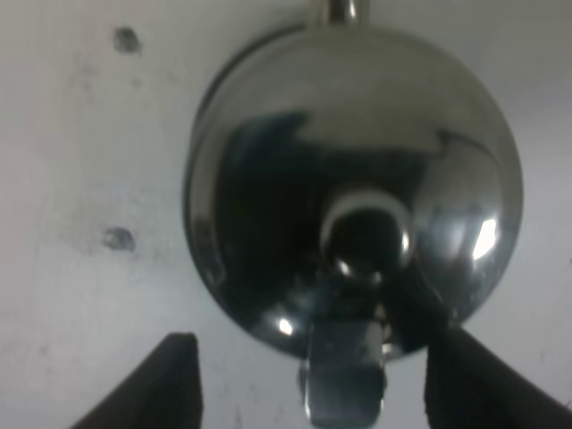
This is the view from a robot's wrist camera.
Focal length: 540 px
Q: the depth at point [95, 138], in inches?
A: 8.3 inches
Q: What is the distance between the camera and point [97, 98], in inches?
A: 8.2 inches
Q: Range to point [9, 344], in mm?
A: 227 millimetres
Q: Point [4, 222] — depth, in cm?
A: 21.7 centimetres
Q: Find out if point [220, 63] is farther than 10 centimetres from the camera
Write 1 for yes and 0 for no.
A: 1
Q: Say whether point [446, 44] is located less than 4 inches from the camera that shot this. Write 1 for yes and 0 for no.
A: 0
